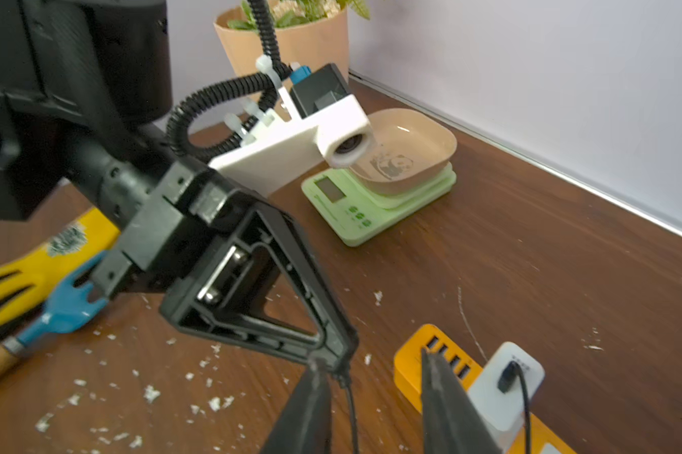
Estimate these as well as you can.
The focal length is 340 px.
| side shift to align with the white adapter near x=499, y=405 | 3in to the right. |
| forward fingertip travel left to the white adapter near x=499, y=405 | 3in. |
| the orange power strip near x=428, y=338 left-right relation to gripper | Right. |
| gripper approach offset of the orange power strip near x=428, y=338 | 6in. |
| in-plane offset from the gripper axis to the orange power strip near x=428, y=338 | 2in to the right, 6in down. |
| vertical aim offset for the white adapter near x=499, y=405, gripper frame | 5in down. |
